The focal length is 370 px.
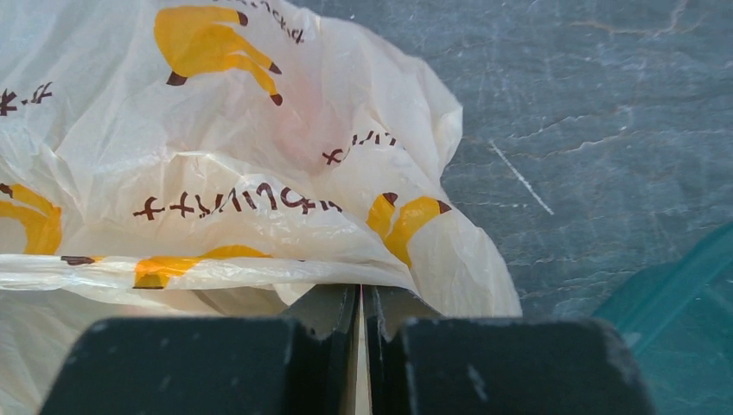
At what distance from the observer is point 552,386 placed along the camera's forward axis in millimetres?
30

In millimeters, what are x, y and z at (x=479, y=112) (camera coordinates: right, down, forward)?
(84, -71, 273)

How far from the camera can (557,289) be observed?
0.852 ft

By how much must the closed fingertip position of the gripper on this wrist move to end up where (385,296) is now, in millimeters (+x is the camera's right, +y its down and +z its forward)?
(6, 4, -58)

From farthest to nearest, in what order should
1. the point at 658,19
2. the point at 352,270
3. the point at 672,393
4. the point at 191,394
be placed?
the point at 658,19, the point at 672,393, the point at 352,270, the point at 191,394

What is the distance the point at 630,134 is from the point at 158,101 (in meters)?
0.31

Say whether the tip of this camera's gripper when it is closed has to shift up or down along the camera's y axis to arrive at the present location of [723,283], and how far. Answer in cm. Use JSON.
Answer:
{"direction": "down", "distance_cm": 3.6}

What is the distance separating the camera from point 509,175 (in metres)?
0.27

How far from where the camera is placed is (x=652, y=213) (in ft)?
0.88

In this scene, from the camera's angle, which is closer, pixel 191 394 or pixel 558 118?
pixel 191 394

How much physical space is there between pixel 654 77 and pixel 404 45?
0.19m

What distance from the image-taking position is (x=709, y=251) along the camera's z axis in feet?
0.60

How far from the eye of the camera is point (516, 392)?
0.098 feet

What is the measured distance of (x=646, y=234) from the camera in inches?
10.50

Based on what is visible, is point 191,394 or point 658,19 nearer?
point 191,394

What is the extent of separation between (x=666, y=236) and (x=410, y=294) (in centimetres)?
27.0

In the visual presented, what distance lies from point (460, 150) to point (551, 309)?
0.421ft

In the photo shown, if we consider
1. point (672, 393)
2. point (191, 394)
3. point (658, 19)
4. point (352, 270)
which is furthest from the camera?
point (658, 19)

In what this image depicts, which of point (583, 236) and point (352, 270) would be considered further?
point (583, 236)

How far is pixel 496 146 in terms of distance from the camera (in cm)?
27.1

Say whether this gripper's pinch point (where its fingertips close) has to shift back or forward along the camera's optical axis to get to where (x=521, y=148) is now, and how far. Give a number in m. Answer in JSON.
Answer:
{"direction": "forward", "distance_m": 0.122}

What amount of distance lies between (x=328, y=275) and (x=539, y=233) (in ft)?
0.69

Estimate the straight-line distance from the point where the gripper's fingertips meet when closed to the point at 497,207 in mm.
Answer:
151

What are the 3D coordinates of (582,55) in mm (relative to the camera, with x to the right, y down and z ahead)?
(166, -117, 282)

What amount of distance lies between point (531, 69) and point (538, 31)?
0.03 meters

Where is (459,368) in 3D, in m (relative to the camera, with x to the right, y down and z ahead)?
(0.008, 0.013, 0.031)

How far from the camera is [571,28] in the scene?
0.28 meters
